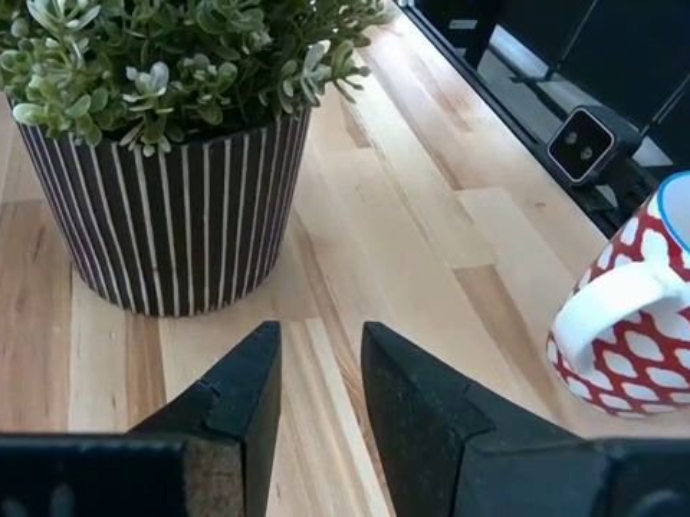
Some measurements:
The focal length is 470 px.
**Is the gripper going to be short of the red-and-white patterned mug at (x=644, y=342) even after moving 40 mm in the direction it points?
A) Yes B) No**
A

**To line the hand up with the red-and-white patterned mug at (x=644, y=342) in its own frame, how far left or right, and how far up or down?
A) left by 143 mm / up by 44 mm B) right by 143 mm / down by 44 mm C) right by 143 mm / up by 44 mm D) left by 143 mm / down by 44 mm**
B

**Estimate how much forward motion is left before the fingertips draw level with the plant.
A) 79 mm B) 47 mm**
B

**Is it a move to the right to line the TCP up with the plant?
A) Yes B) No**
B

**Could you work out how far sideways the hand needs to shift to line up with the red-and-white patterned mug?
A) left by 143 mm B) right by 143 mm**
B

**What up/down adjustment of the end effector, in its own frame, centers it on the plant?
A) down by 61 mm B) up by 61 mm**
B

